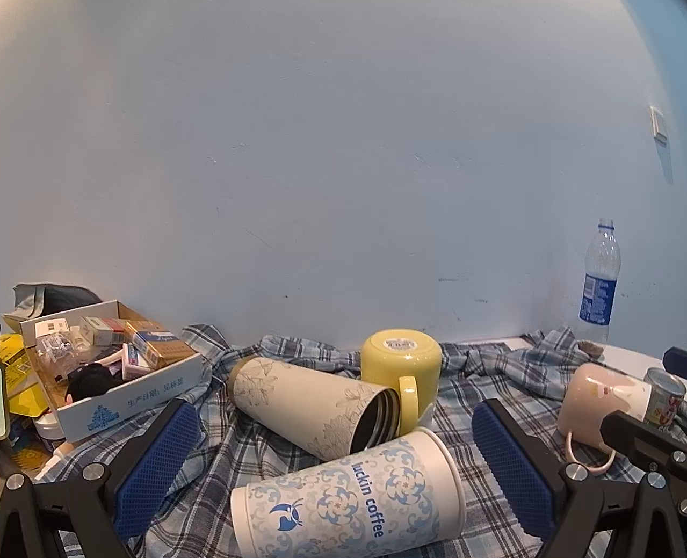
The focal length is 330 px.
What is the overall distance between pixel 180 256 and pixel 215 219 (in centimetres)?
7.8

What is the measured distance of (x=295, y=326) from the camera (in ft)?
1.627

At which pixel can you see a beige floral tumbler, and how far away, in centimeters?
(315, 405), 25.3 centimeters

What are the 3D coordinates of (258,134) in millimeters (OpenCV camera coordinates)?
(-121, -210, 432)

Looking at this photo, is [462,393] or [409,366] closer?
[409,366]

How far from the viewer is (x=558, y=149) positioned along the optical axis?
49.3cm

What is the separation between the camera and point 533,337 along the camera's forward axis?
20.65 inches

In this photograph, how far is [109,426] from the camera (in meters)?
0.233

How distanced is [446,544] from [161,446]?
0.697 ft

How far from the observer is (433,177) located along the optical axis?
479mm

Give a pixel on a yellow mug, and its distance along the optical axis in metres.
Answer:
[401,367], 0.292 metres

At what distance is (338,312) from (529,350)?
0.987ft

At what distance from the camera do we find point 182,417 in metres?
0.094

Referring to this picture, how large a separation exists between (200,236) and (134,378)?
0.766 ft

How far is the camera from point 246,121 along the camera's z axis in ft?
1.397

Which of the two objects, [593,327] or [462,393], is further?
[593,327]

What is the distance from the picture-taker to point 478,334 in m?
0.545

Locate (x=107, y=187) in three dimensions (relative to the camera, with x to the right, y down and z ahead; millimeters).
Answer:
(-368, -152, 409)

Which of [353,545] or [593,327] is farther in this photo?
[593,327]
